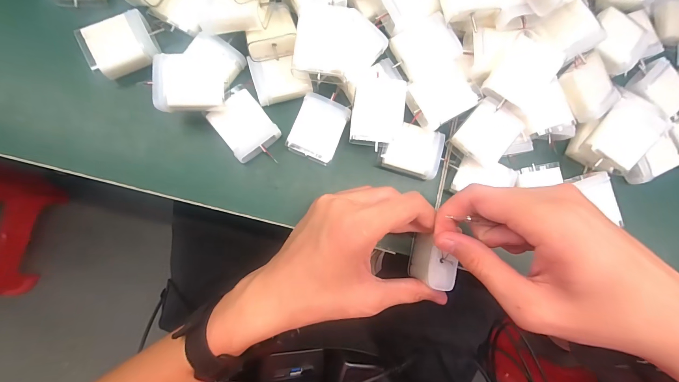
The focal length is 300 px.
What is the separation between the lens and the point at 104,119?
0.827ft

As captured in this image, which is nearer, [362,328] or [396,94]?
[396,94]

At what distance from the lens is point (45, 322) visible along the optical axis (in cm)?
96.6

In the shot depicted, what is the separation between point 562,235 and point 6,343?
1.45m

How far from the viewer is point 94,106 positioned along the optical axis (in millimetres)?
252

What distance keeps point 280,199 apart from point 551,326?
0.663ft

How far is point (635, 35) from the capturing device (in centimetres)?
27.0

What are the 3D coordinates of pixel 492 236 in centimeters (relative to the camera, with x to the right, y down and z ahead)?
(9.7, 2.9, 19.4)

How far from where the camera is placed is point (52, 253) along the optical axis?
2.930ft

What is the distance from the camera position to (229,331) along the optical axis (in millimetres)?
219

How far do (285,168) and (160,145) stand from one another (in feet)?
0.35

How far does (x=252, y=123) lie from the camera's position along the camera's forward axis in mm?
249

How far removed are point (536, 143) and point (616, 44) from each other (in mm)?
105

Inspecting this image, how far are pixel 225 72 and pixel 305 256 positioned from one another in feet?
0.53

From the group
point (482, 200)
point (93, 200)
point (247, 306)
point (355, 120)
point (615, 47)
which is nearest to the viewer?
point (482, 200)

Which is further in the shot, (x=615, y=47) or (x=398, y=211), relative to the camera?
(x=615, y=47)

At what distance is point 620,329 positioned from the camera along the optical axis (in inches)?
6.08

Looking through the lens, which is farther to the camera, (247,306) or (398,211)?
(247,306)

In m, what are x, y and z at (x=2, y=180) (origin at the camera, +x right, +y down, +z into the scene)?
(-0.802, -0.025, 0.724)

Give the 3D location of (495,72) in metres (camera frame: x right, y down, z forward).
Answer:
(0.126, -0.095, 0.245)

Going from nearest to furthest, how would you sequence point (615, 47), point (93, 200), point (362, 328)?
point (615, 47)
point (362, 328)
point (93, 200)

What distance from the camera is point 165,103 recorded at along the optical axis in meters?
0.23

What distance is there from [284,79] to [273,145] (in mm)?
54
